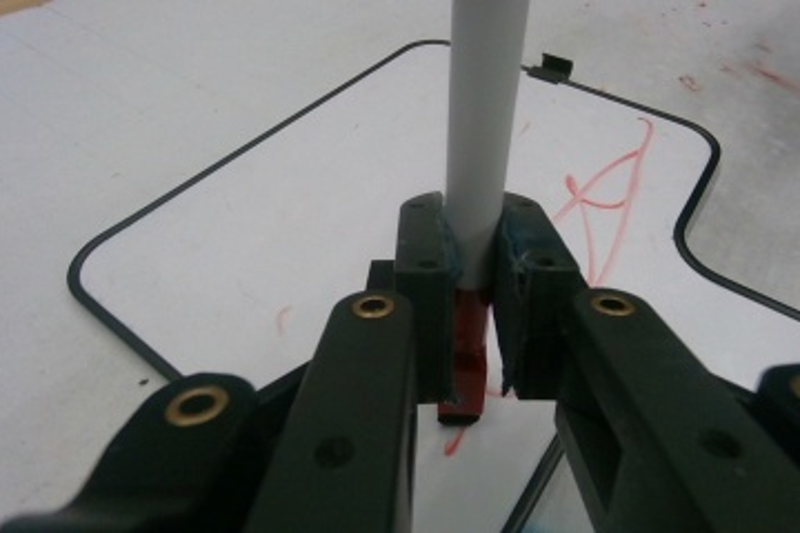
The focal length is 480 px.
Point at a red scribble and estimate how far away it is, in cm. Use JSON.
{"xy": [578, 203], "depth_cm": 17.7}
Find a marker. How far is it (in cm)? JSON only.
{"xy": [467, 147], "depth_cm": 9.0}
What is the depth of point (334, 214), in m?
0.17
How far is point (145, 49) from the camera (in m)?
0.26
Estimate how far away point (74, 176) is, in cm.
19.0
